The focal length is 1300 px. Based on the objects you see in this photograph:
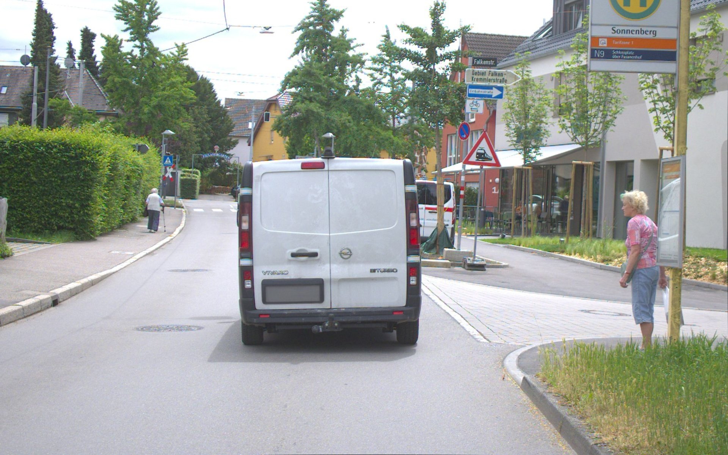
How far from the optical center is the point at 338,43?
77.1 meters

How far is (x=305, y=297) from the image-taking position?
41.0ft

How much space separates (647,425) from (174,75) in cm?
7117

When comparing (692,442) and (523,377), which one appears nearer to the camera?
(692,442)

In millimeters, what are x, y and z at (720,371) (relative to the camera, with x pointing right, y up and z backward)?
(2437, -1003, -8807)

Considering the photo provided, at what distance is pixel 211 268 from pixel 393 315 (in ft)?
47.7

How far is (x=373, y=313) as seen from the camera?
12.5 meters

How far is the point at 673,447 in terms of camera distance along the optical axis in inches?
279

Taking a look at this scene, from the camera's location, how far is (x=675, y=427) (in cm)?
727

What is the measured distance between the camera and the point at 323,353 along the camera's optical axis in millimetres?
13208

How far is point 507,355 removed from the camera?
13.1m

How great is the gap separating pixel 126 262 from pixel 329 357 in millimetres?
15604

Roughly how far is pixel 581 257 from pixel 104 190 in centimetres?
1225

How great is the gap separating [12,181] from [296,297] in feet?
69.2

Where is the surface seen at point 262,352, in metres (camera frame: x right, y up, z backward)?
(-1.01, -1.32, -13.24)

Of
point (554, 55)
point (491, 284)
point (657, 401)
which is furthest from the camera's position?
point (554, 55)

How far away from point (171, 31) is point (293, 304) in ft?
215

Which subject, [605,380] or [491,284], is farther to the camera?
[491,284]

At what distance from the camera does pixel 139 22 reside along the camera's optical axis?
7554 centimetres

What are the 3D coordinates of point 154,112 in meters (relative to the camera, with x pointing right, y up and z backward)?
(-11.93, 6.31, -74.87)

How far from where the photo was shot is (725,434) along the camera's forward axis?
705cm

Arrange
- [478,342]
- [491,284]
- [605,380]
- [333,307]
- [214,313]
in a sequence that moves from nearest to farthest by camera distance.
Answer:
1. [605,380]
2. [333,307]
3. [478,342]
4. [214,313]
5. [491,284]

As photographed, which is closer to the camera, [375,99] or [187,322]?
[187,322]
